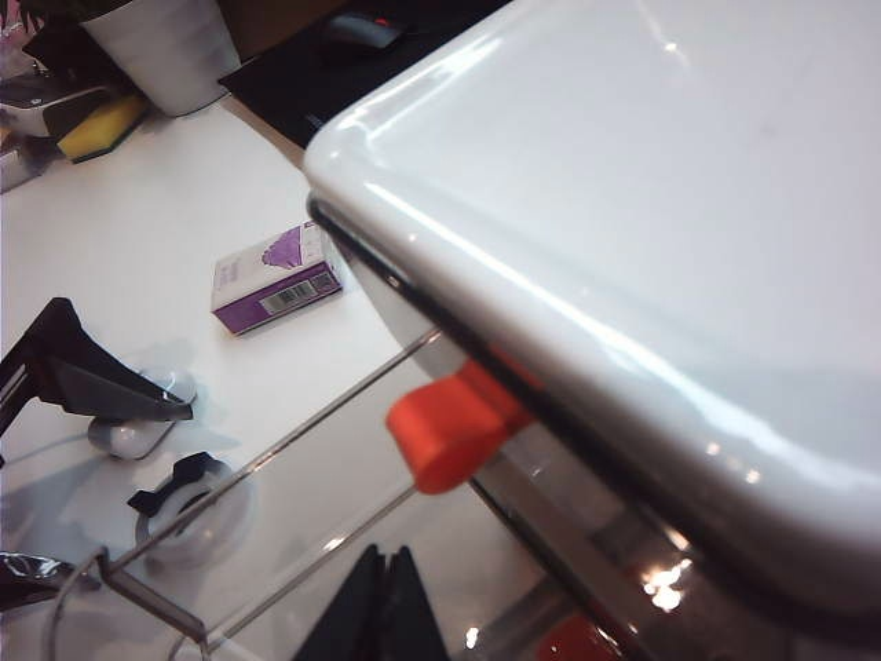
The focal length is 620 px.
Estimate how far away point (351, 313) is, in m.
0.364
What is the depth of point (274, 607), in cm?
24.5
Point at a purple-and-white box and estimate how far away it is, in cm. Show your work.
Pixel: (277, 280)
Endpoints: (210, 307), (324, 255)
Size in pixels = √((324 - 210)² + (307 - 255)²) = 125 px
Actual size ≈ 7.5 cm
Depth = focal length × actual size / size in pixels = 620 × 7.5 / 125 = 37.2 cm
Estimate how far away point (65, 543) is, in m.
0.314
